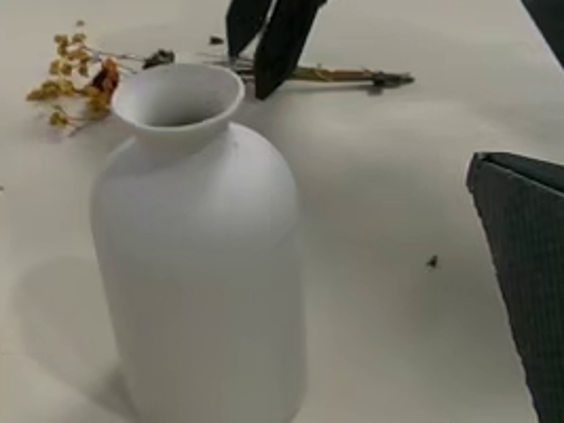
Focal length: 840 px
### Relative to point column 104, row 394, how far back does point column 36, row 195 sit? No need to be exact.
4 inches

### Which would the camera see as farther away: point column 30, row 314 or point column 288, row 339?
Point column 30, row 314

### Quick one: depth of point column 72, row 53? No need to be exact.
23 inches

